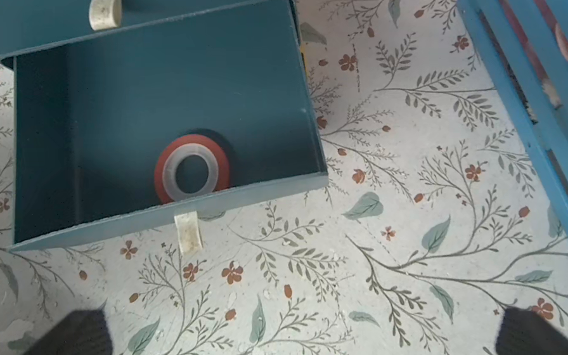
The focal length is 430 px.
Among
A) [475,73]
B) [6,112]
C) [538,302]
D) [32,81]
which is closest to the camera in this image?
[32,81]

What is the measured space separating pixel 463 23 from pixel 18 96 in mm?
371

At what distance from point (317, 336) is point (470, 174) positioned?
177 millimetres

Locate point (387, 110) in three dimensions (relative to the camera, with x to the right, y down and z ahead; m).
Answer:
(0.095, -0.059, 0.381)

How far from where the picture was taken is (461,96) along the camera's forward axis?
0.373 meters

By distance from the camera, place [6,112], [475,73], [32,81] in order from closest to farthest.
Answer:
1. [32,81]
2. [475,73]
3. [6,112]

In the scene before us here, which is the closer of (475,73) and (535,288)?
(535,288)

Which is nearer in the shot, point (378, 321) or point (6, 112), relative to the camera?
point (378, 321)

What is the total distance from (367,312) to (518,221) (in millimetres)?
142

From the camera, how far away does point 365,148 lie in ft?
1.243

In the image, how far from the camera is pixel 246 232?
0.382m

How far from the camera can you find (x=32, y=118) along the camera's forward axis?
300mm

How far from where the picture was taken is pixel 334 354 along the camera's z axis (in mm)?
359

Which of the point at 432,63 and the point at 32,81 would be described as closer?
the point at 32,81

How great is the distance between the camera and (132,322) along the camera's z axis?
383 millimetres

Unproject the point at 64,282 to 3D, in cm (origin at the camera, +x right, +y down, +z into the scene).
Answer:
(-18.8, 7.9, 39.6)

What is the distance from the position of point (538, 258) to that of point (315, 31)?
26.5cm

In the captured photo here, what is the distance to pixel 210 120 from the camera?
13.40 inches

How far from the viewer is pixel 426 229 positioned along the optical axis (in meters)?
0.363

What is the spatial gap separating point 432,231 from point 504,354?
0.267 m

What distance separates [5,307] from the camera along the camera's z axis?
399 mm

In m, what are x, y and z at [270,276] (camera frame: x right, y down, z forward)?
(-0.010, 0.072, 0.374)

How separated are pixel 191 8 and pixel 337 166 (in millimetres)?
191
